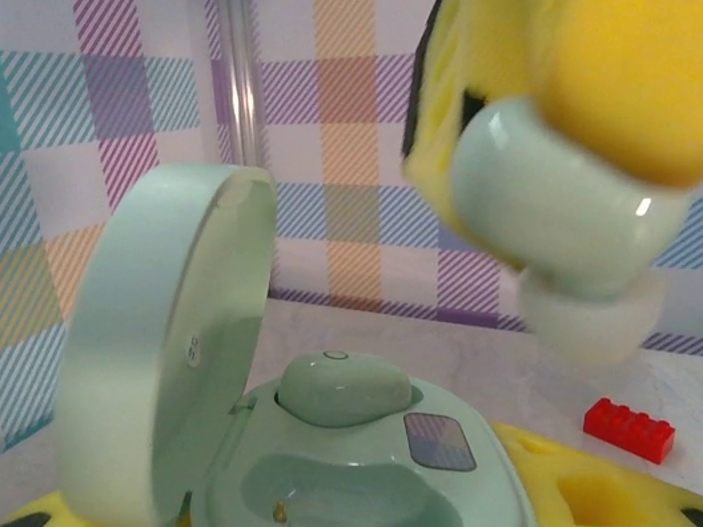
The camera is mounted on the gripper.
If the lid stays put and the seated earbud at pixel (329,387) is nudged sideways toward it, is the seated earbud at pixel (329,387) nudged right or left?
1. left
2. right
1
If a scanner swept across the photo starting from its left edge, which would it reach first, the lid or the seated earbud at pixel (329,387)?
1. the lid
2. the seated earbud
1
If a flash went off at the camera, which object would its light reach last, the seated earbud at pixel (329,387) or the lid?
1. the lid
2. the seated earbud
2
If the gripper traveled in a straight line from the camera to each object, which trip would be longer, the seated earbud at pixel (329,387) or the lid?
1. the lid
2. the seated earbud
2
